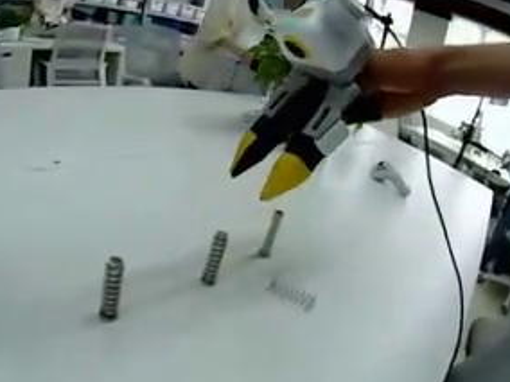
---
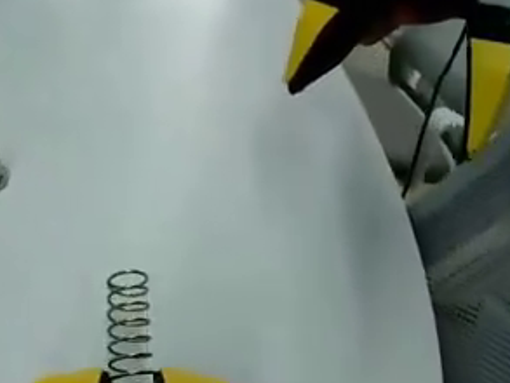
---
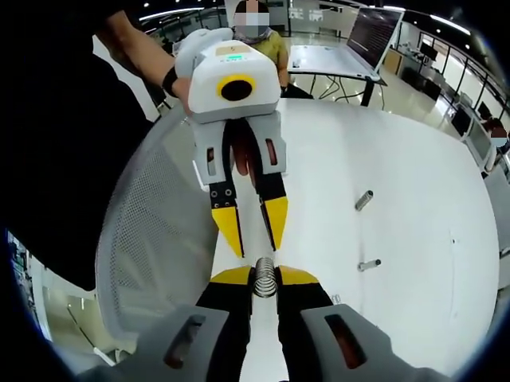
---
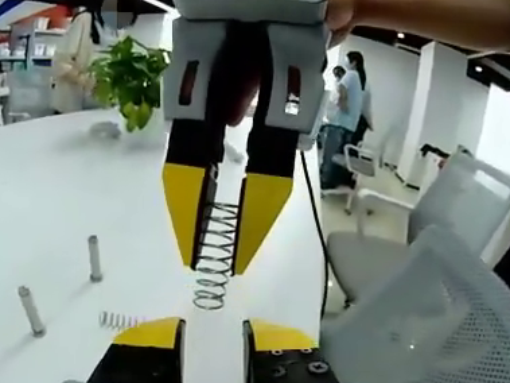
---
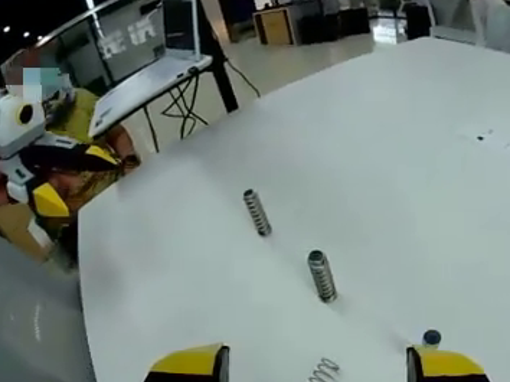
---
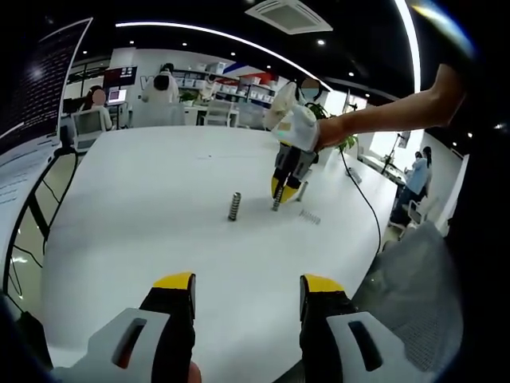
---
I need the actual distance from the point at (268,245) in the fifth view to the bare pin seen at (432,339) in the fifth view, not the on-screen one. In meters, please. Roughly 0.208 m in a straight line.
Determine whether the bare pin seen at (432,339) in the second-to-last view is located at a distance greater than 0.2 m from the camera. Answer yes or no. no
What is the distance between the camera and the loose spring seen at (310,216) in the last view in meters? About 0.398 m.
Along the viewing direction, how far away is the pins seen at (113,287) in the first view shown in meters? 0.269 m.
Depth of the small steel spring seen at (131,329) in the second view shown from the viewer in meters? 0.135 m from the camera.
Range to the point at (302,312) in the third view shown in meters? 0.054 m from the camera.
